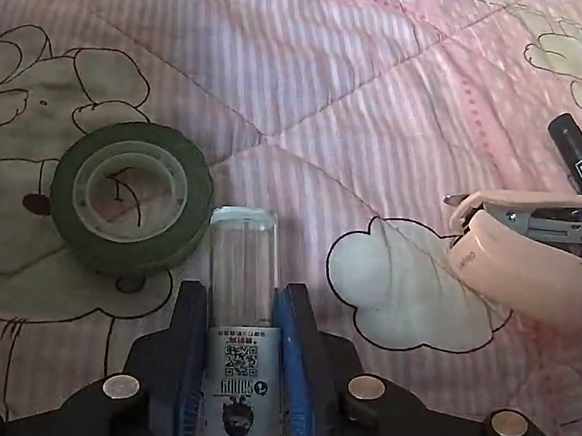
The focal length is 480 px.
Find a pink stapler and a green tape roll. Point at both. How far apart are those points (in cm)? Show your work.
Pink stapler: at (522, 244), depth ≈ 12.7 cm
Green tape roll: at (150, 237), depth ≈ 12.9 cm
Difference in the image plane ≈ 11.2 cm
Depth difference = 12.9 - 12.7 = 0.2 cm
Total distance = √(difference in the image plane² + depth difference²) = √(11.2² + 0.2²) = 11.2 cm
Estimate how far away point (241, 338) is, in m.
0.114
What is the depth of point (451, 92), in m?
0.186
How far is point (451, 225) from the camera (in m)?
0.149
